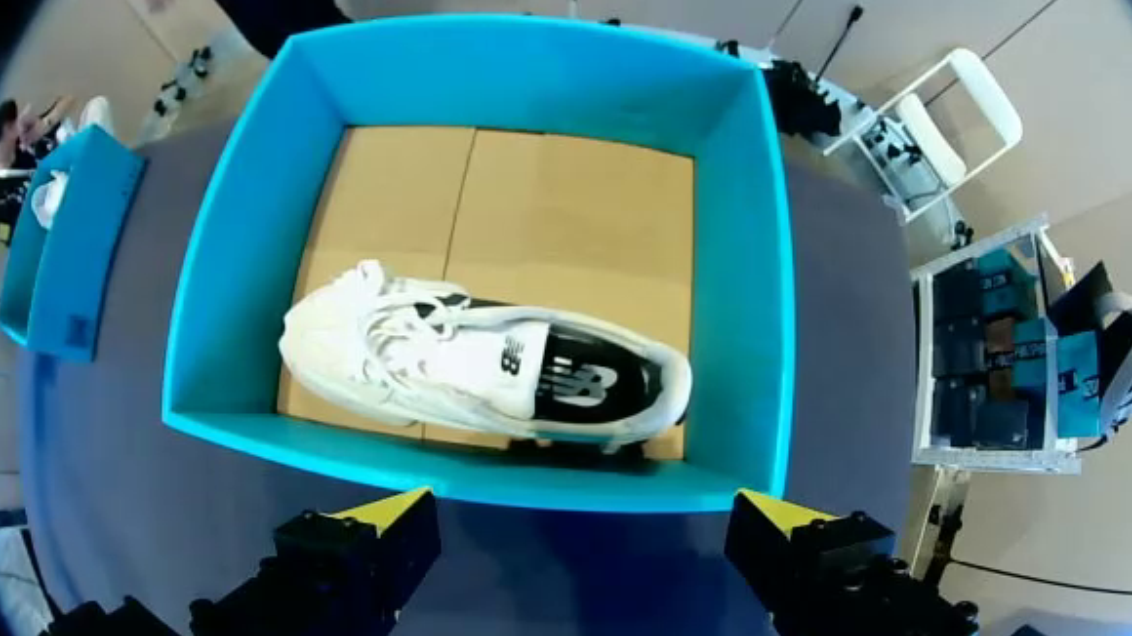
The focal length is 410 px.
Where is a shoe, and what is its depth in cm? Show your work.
Pixel: (483, 365)
Edge pixels: (469, 430), (501, 305)
Apparent size = sqrt((501 - 469)^2 + (430 - 305)^2) = 129 px
Physical size ≈ 7.1 cm
Depth = focal length * physical size / apparent size = 410 * 7.1 / 129 = 22.6 cm
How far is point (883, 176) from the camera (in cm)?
132.4
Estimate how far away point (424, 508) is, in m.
0.093
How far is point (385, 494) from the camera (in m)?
0.291
